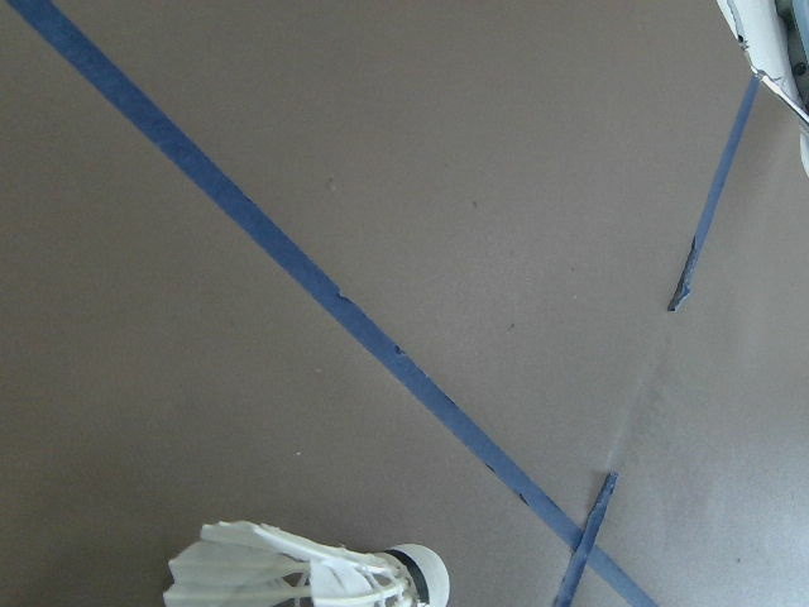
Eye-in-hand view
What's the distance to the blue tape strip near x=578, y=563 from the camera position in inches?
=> 11.1
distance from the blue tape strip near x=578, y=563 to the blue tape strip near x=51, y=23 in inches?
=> 11.7
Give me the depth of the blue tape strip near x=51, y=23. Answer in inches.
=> 7.0
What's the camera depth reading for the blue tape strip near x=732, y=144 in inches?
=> 17.3
